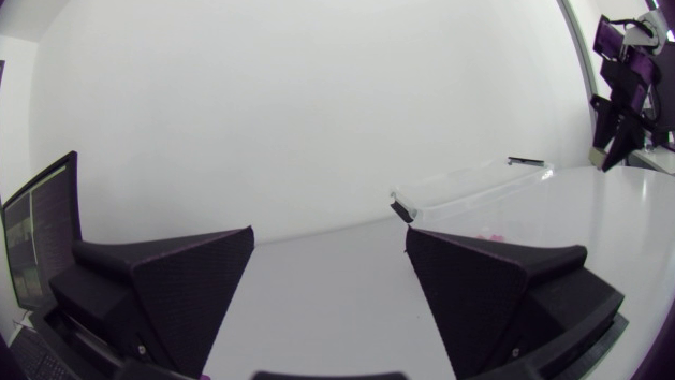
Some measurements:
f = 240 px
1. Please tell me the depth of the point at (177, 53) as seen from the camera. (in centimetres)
66.0 centimetres
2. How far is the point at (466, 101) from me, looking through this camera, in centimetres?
73.1 centimetres
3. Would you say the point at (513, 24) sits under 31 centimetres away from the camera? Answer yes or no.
no
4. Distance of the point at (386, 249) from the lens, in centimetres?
58.6 centimetres
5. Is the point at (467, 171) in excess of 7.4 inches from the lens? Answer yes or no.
yes
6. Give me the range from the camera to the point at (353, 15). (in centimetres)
66.3 centimetres
